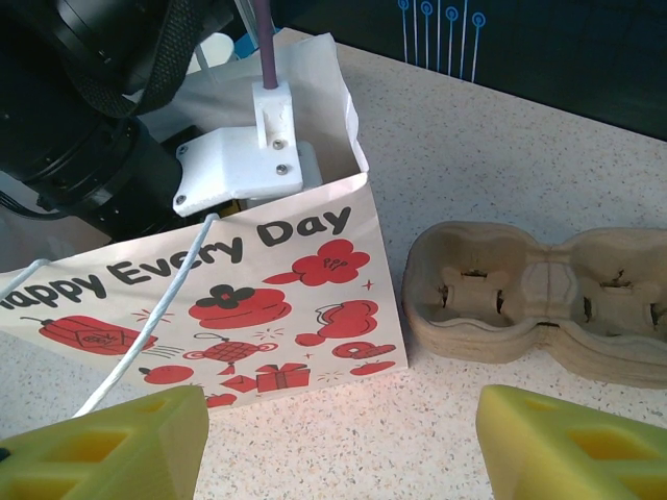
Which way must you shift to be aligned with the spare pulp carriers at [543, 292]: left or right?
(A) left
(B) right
B
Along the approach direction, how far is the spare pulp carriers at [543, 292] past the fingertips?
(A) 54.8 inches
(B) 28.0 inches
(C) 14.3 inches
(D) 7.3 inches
D
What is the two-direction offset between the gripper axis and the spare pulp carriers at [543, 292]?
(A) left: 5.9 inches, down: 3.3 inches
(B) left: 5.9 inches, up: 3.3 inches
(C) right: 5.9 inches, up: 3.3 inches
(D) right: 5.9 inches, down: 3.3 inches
D
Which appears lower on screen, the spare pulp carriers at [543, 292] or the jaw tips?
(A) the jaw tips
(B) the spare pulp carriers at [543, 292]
A
